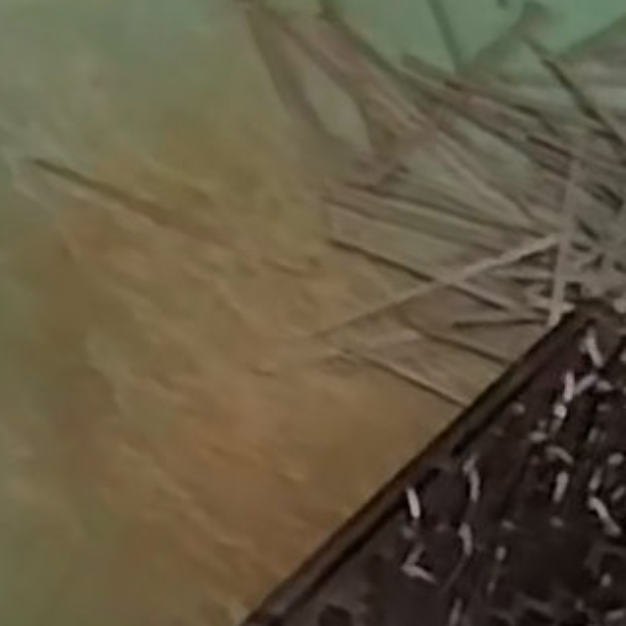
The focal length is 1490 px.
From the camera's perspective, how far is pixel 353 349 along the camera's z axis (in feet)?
1.628

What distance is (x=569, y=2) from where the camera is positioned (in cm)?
58.2

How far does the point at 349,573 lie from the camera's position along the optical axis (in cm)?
38.0

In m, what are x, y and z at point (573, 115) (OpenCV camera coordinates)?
(0.096, -0.073, 0.553)

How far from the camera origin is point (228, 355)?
497 mm

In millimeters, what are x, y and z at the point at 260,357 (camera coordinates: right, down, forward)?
(-18, 15, 496)

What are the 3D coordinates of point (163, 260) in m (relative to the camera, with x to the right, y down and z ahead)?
(-0.052, -0.018, 0.511)

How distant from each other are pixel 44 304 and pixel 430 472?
0.549 feet

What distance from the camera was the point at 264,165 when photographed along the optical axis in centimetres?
53.1

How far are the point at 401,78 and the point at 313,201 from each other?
0.215 feet

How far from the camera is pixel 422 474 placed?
393 mm

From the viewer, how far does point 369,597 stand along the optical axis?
0.374m

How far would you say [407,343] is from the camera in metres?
0.499

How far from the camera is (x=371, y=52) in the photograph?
0.562m

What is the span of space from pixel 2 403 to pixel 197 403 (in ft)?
0.208
